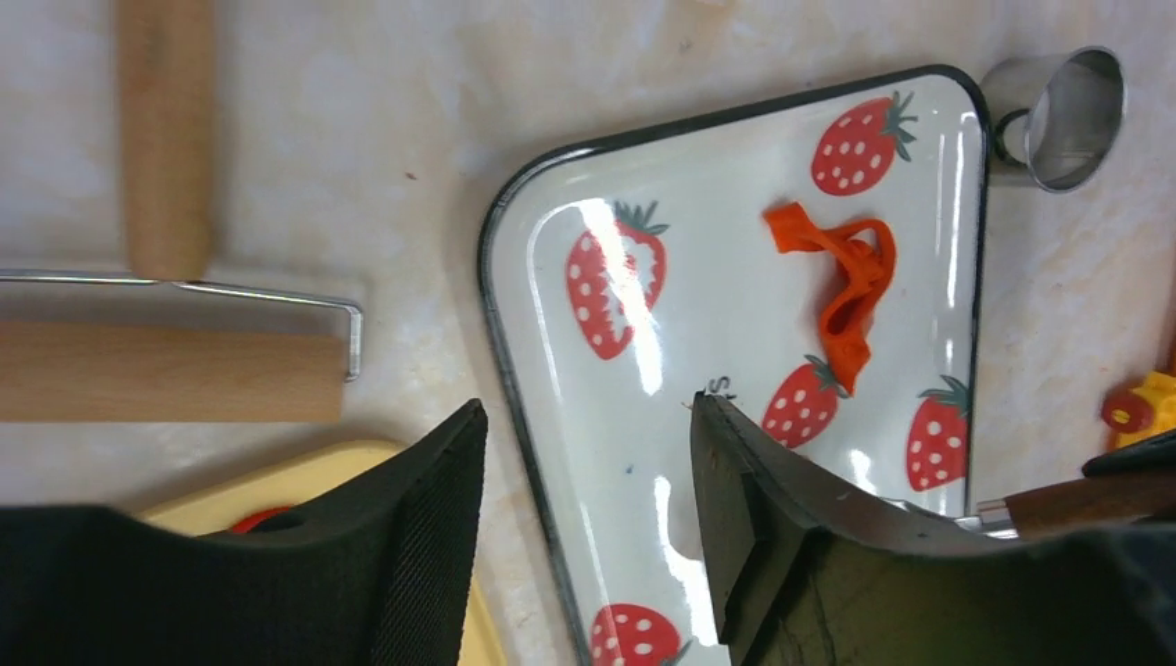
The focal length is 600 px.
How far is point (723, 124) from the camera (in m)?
0.254
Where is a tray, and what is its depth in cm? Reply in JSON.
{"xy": [655, 312], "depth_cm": 26.9}
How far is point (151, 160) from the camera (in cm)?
17.0
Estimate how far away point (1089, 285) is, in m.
0.389
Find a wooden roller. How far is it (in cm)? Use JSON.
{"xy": [83, 371], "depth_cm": 17.6}
